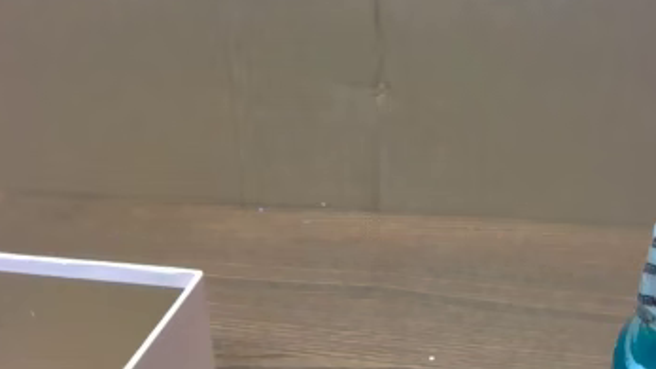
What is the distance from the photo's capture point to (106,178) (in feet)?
2.300

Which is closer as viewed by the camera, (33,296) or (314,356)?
(33,296)

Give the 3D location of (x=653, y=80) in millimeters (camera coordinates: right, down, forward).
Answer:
(282, -89, 540)

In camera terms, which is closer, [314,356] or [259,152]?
[314,356]

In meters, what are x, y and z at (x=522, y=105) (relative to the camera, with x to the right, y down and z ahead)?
(0.179, -0.072, 0.573)

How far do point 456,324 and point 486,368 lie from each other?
0.173 feet

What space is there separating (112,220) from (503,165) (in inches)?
15.85

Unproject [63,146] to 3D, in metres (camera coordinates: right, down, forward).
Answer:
(-0.299, -0.042, 0.697)

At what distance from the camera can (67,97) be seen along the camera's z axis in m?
0.672

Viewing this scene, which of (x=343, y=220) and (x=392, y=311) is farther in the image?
(x=343, y=220)

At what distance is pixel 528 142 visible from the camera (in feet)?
1.916

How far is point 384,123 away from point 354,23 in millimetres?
98

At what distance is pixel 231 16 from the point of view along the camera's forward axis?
1.975 feet

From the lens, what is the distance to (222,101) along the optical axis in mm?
636

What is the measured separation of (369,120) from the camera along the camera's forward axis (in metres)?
0.611

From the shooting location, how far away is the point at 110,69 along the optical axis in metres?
0.648

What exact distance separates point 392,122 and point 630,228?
249mm

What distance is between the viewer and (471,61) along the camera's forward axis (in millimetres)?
570

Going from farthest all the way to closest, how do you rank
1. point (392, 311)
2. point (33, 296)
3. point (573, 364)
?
point (392, 311), point (573, 364), point (33, 296)

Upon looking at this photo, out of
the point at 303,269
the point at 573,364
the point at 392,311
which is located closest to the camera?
the point at 573,364

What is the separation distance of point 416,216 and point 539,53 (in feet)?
0.626

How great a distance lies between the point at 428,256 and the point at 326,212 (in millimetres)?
139

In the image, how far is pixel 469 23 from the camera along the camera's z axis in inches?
22.03
